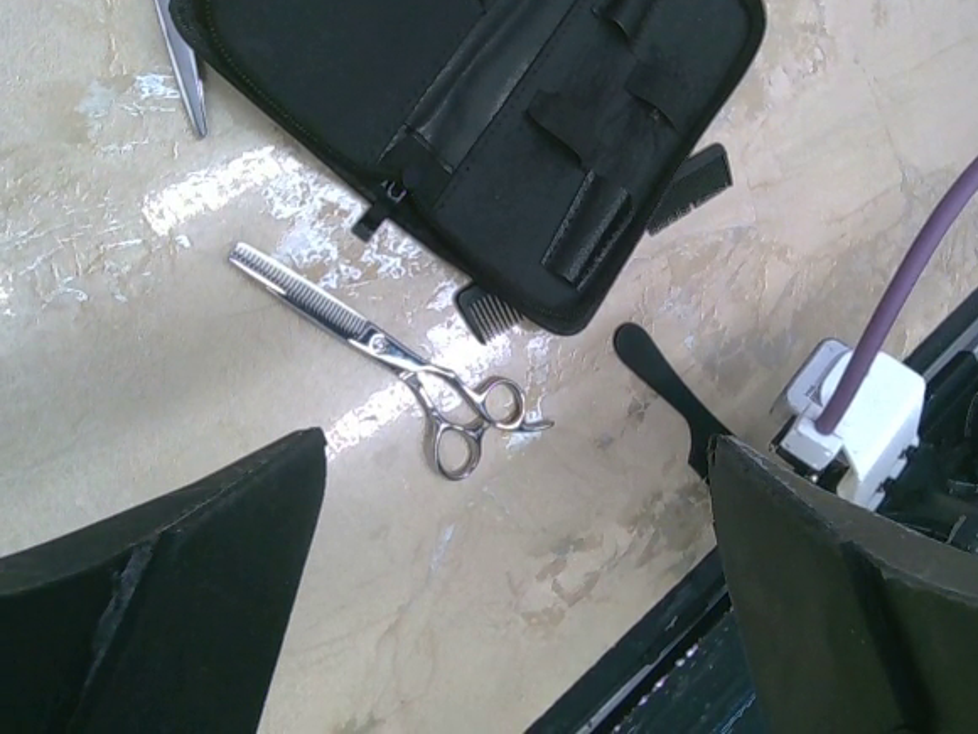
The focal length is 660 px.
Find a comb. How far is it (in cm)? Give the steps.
Pixel: (489, 316)
Endpoints: (474, 284), (503, 333)
Span in pixels = sqrt((503 - 474)^2 + (333 - 284)^2) = 57 px
Real span ≈ 2.8 cm
Depth = focal length * real span / span in pixels = 660 * 2.8 / 57 = 32.4 cm
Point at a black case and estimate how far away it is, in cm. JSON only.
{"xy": [511, 85], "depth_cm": 30.0}
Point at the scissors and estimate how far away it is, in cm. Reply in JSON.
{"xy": [309, 299], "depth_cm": 27.2}
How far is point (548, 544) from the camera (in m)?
0.343
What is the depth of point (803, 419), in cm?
26.7
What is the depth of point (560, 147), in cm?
31.3
